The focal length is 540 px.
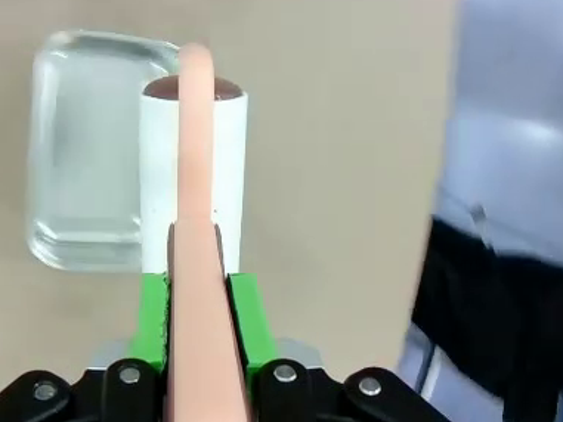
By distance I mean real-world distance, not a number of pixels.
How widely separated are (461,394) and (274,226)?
6.421 feet

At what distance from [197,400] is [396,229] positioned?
0.55 metres

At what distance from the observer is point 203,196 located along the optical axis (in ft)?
0.55

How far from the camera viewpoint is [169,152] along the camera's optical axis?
0.18m

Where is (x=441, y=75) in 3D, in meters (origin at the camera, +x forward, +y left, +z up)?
(0.612, -0.194, 0.158)

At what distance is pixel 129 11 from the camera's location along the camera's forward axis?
421mm

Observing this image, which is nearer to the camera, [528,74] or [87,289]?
[87,289]

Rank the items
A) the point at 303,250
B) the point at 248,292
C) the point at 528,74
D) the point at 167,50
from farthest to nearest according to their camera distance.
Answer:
the point at 528,74 → the point at 303,250 → the point at 167,50 → the point at 248,292

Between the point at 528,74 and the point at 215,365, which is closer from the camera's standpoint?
the point at 215,365

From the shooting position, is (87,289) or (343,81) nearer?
(87,289)

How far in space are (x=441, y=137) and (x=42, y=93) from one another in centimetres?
46.2

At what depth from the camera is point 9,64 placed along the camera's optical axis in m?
0.38

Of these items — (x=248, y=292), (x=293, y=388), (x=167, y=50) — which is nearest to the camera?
(x=293, y=388)

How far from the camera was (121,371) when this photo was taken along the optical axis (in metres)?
0.10

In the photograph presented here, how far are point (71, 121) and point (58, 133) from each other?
15mm

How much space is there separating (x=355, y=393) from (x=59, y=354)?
43.1 centimetres

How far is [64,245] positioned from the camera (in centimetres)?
42.0

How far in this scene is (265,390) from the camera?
0.333ft

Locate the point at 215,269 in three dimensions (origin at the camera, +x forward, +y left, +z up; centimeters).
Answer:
(14.2, 1.8, -1.6)

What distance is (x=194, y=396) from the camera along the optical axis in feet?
0.33

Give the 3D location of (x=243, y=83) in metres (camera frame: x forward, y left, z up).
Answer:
(0.489, 0.035, 0.119)

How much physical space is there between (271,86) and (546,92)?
177.3 cm

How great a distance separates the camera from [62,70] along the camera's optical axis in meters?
0.40
